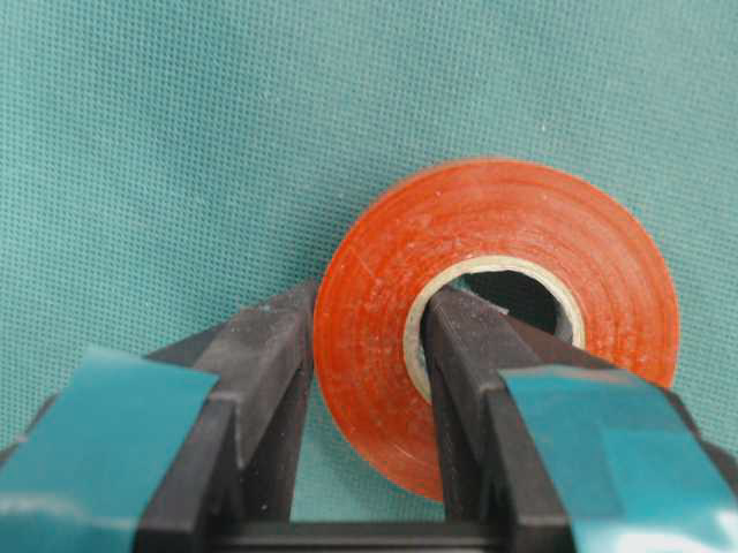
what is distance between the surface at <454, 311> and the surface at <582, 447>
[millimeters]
51 mm
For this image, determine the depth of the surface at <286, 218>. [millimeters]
167 mm
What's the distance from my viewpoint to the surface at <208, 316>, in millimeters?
172 mm
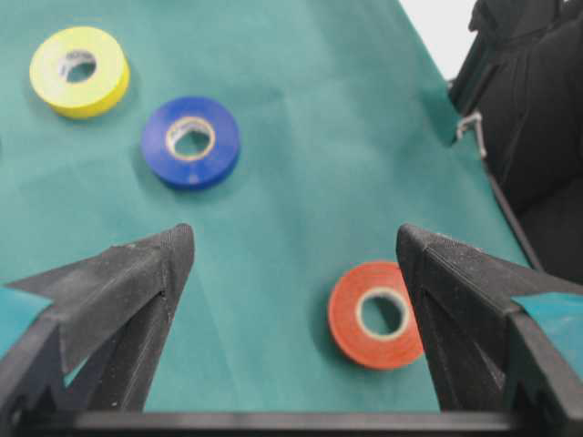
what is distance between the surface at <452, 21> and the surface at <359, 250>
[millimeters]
252 mm
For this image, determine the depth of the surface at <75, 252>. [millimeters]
438 mm
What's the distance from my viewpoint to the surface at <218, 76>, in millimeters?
492 mm
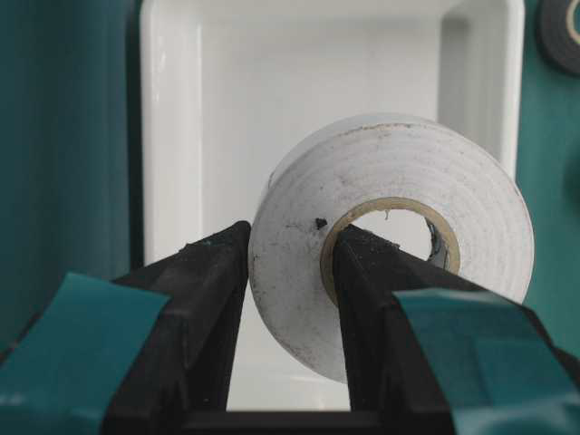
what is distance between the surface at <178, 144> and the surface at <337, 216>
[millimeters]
270 mm
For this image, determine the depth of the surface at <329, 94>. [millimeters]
380 mm
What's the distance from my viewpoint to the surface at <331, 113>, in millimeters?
381 mm
